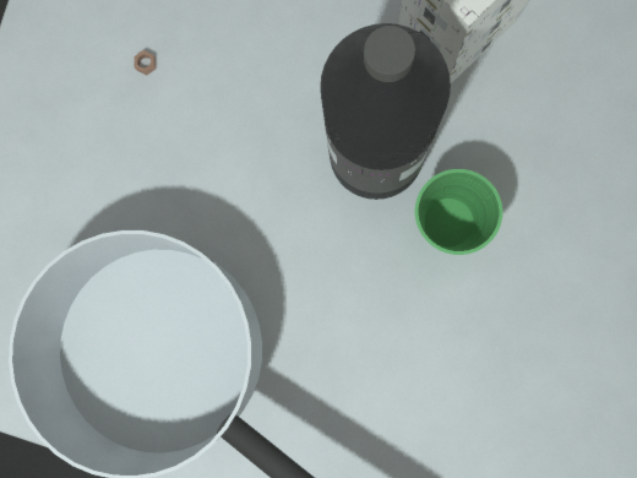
Euclidean the pot @ (x=147, y=364)–the bottle @ (x=382, y=107): 15.0 inches.
the cup @ (x=458, y=211) distance from viewpoint: 32.6 inches.
the bottle @ (x=382, y=107) z-depth: 22.4 inches.
distant one of the pot @ (x=147, y=364), pixel (x=81, y=465): The pot @ (x=147, y=364).
range to pixel (x=290, y=310): 32.6 inches.
pixel (x=118, y=392) depth (from camera): 32.4 inches.
